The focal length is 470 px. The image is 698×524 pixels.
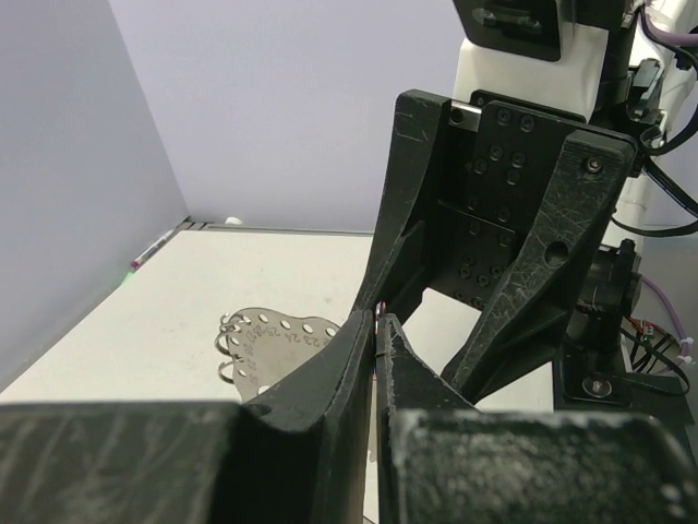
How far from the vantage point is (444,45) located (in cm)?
70.6

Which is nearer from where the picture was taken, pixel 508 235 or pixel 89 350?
pixel 508 235

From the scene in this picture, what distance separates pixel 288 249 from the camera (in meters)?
0.866

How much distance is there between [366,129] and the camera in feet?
2.701

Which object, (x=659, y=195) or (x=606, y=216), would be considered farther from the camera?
(x=659, y=195)

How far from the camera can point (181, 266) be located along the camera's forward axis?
86.9 centimetres

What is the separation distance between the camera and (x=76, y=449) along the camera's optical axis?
3.3 centimetres

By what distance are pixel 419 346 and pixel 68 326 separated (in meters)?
0.576

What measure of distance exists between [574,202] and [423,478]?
15.5cm

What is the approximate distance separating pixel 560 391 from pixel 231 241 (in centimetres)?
64.0

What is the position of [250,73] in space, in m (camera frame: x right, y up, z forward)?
(-0.168, 0.325, 0.837)

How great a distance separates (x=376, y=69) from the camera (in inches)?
29.98

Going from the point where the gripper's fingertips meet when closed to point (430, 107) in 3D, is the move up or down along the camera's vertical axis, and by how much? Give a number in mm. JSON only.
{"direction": "up", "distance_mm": 80}

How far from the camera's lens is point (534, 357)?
7.76 inches

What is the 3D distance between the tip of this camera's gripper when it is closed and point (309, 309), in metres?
0.569

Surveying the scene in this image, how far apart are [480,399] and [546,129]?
0.107 m

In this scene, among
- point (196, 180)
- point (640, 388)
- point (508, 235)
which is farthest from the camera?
point (196, 180)

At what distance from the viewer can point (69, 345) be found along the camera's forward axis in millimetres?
730

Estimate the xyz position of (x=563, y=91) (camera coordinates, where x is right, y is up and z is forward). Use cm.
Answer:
(8.3, 6.6, 17.5)

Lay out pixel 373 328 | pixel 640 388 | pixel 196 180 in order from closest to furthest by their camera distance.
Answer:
pixel 373 328 → pixel 640 388 → pixel 196 180

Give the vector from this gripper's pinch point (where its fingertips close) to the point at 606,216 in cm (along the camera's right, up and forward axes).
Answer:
(8.3, 3.5, 1.1)

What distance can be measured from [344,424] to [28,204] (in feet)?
2.680

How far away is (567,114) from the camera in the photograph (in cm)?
17.6

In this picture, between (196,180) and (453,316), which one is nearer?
(453,316)

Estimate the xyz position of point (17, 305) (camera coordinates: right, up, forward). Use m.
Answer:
(-0.482, -0.063, 0.730)

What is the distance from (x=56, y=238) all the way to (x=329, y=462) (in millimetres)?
852

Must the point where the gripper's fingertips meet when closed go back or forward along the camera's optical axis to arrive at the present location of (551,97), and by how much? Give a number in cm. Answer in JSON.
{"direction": "forward", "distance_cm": 3.0}
